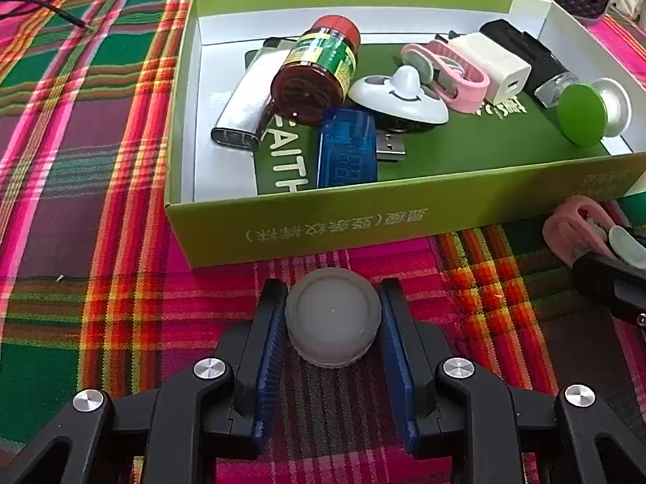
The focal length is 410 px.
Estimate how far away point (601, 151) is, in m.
0.186
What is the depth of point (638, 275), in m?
0.105
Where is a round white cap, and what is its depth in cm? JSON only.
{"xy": [334, 327], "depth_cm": 11.1}
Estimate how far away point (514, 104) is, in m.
0.204
